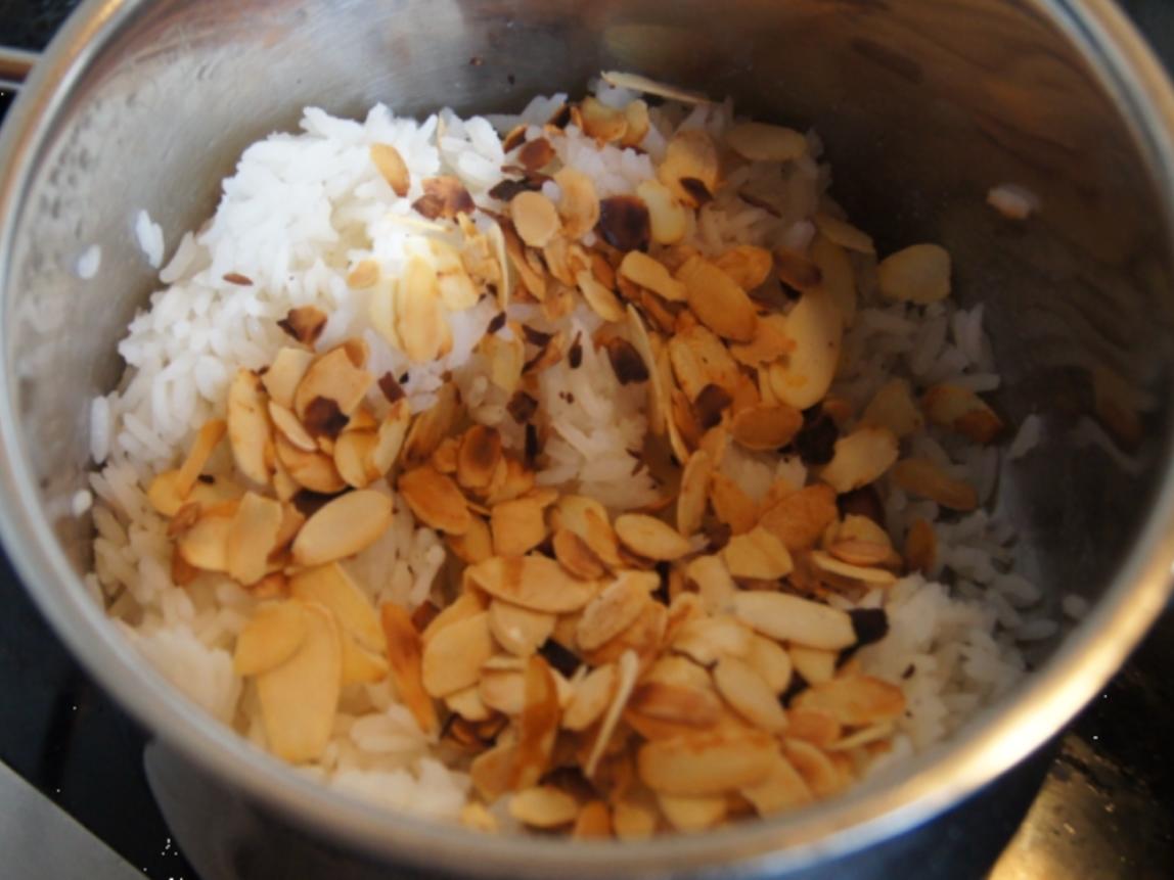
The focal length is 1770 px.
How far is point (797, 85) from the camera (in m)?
0.27
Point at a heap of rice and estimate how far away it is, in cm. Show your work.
Position in the image: (591, 414)
Endpoints: (119, 351), (992, 477)
Size in the image = √((992 - 119)² + (477 - 351)²) = 882 px
Real size ≈ 12.9 cm
Distance = focal length × real size / size in the image = 1770 × 12.9 / 882 = 25.9 cm
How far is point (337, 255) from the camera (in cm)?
26.7
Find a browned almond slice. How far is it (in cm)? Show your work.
Position in the image: (303, 692)
Endpoints: (286, 759), (324, 608)
Size in the image = √((324 - 286)² + (759 - 608)²) = 156 px
Real size ≈ 2.0 cm
Distance = focal length × real size / size in the image = 1770 × 2.0 / 156 = 22.7 cm
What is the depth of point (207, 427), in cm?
24.9
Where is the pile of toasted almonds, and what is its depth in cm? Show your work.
Position in the image: (554, 573)
Endpoints: (173, 568), (1000, 427)
Size in the image = √((1000 - 173)² + (568 - 427)²) = 839 px
Real size ≈ 11.8 cm
Distance = focal length × real size / size in the image = 1770 × 11.8 / 839 = 24.9 cm
